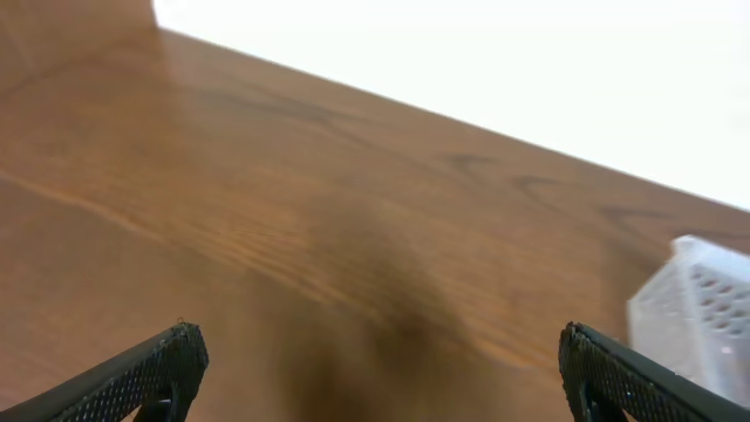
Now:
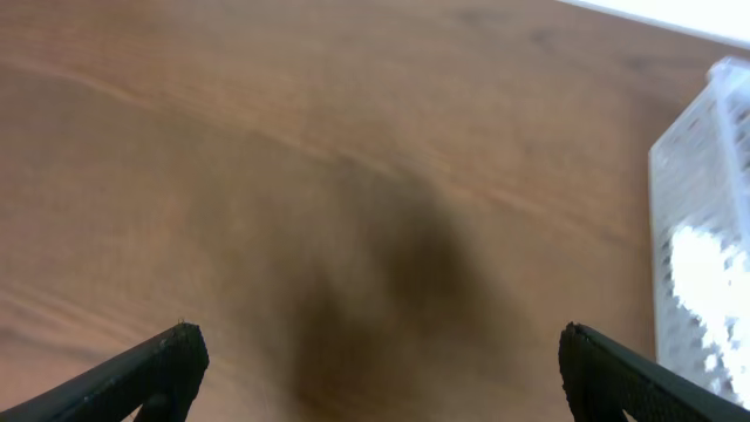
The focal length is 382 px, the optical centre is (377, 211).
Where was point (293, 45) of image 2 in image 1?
[297, 182]
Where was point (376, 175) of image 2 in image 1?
[367, 320]
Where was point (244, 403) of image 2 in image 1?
out of view
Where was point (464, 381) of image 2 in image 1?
out of view
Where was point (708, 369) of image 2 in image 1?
out of view
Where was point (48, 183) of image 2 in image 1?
[40, 315]
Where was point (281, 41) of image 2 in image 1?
[287, 178]
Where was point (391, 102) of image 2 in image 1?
[385, 243]
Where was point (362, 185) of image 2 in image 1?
[352, 331]
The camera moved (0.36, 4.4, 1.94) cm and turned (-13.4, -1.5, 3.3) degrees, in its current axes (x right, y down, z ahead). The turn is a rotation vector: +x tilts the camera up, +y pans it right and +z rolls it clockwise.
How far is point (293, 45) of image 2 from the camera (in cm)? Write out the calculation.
Match in image 1: (297, 182)
Lens distortion: small
Without the rotation = (297, 182) rotated by (13.4, 1.5, -3.3) degrees = (300, 94)
Parallax in y = 94 - 45 = 49 px
Pixels from centre = 94 - 211 = -117 px
Depth = (focal length * move down - pixels from centre * move ahead) / parallax = (382 * 4.4 - (-117) * 1.94) / 49 = (1680.8 - (-226.98)) / 49 = 1907.78 / 49 = 38.9 cm
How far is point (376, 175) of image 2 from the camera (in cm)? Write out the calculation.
Match in image 1: (367, 320)
Lens distortion: small
Without the rotation = (367, 320) rotated by (13.4, 1.5, -3.3) degrees = (381, 228)
Parallax in y = 228 - 175 = 53 px
Pixels from centre = 228 - 211 = 17 px
Depth = (focal length * move down - pixels from centre * move ahead) / parallax = (382 * 4.4 - 17 * 1.94) / 53 = (1680.8 - 32.98) / 53 = 1647.82 / 53 = 31.1 cm
